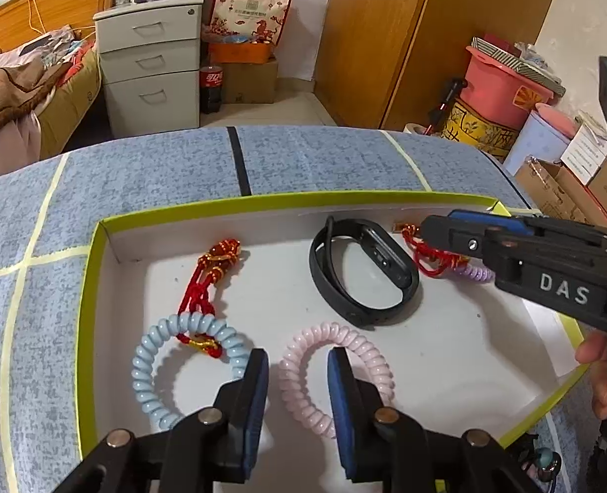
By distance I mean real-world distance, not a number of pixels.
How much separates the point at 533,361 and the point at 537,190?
1.893 feet

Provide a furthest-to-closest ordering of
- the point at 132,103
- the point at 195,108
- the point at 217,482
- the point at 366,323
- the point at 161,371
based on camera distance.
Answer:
the point at 195,108 > the point at 132,103 > the point at 366,323 > the point at 161,371 > the point at 217,482

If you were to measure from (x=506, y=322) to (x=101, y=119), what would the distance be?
1447 mm

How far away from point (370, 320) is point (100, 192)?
0.656 feet

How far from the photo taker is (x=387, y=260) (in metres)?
0.168

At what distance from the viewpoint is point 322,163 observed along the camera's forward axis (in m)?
0.238

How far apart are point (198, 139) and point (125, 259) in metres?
0.132

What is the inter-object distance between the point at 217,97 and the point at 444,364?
142.3cm

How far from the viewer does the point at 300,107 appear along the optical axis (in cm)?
146.3

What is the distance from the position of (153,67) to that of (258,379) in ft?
3.974

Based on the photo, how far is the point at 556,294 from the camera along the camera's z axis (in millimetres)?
74

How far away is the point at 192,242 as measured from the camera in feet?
0.519

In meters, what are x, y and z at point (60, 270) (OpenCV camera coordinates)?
(-0.143, 0.010, 0.139)

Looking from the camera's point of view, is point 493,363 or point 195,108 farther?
point 195,108

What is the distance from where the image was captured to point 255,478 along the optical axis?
9.6 centimetres

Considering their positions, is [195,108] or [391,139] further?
[195,108]

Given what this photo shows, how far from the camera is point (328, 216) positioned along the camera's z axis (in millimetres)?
177

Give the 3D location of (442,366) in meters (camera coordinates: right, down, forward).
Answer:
(0.076, 0.063, 0.144)

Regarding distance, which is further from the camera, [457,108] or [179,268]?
[457,108]

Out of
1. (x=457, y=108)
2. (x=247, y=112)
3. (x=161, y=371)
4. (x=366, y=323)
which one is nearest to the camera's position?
(x=161, y=371)

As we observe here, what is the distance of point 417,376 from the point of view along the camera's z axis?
5.45 inches

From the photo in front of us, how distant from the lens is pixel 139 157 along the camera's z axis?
21.2 cm

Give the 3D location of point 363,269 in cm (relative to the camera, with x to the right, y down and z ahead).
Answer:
(3.5, 1.3, 17.7)
